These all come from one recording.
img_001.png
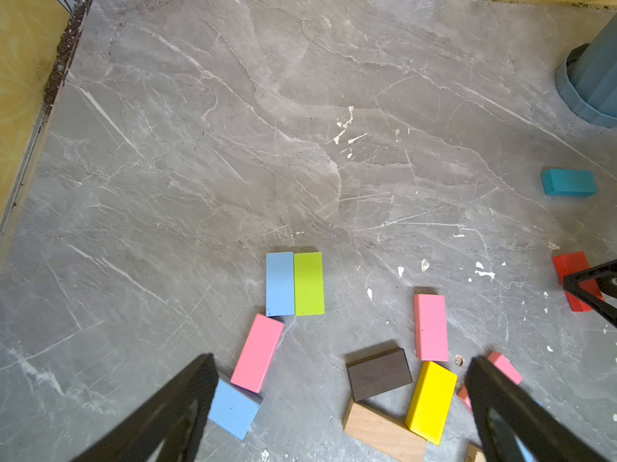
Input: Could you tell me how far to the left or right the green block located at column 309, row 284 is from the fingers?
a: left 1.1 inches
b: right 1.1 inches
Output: a: left 1.1 inches
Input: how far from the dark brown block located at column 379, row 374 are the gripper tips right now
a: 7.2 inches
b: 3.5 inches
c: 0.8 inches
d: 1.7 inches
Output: a: 7.2 inches
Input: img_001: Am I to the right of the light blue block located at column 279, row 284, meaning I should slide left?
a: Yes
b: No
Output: a: Yes
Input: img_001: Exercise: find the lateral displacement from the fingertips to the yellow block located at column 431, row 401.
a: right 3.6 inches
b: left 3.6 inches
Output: a: right 3.6 inches
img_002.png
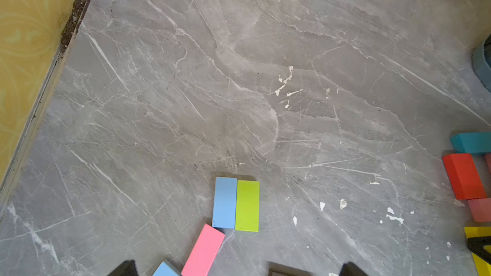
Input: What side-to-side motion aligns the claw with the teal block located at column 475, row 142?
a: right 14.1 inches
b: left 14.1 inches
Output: a: right 14.1 inches
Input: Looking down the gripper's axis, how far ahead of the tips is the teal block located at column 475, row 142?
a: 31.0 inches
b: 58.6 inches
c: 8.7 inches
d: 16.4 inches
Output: c: 8.7 inches
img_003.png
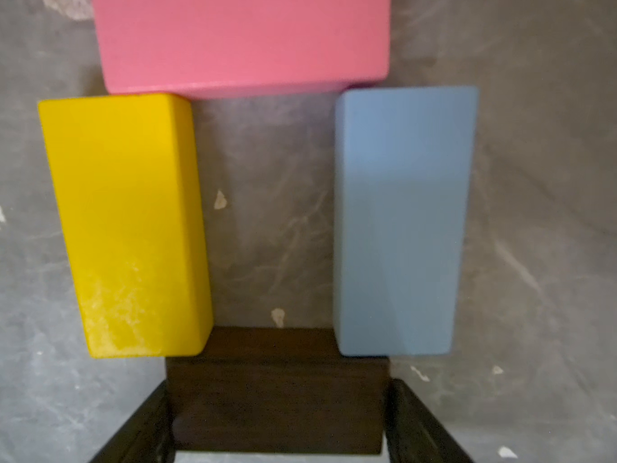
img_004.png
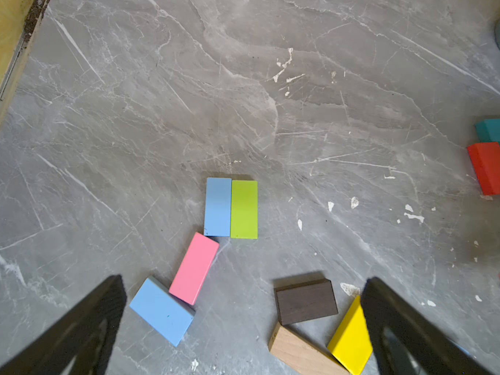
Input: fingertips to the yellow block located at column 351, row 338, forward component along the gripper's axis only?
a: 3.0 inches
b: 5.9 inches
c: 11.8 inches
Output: a: 3.0 inches
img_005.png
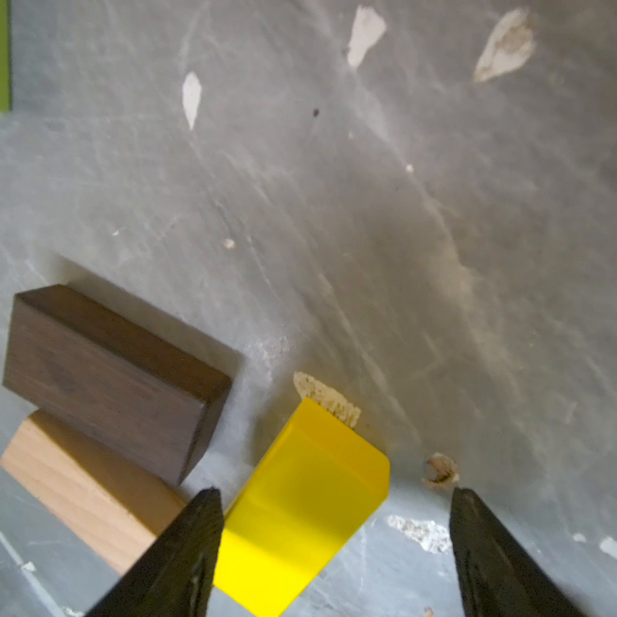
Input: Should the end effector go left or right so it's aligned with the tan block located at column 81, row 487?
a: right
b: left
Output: b: left
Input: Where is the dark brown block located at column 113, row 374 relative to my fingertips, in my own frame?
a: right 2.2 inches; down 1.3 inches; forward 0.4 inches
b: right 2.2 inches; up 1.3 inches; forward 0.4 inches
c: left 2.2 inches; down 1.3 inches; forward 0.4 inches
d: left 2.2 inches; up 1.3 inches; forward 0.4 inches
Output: d: left 2.2 inches; up 1.3 inches; forward 0.4 inches
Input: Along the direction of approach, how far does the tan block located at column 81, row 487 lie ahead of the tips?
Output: 0.3 inches
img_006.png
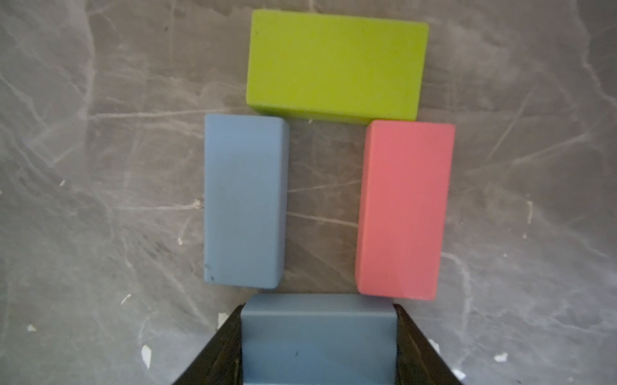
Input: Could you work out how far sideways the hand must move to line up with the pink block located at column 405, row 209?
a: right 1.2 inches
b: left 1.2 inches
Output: a: right 1.2 inches
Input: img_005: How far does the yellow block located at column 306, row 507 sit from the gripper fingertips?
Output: 0.3 inches
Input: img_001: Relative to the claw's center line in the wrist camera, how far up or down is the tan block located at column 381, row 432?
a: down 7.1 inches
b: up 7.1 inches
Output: a: down 7.1 inches
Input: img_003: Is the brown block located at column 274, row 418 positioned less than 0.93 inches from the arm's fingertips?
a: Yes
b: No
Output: a: Yes
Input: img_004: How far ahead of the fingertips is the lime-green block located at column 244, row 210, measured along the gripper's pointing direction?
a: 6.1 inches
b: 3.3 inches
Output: a: 6.1 inches
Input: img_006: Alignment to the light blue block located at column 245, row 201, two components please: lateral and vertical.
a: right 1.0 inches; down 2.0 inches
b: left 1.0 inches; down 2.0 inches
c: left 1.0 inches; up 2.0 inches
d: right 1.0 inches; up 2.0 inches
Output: c: left 1.0 inches; up 2.0 inches
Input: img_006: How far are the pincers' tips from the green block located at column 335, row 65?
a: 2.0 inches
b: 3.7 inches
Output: b: 3.7 inches
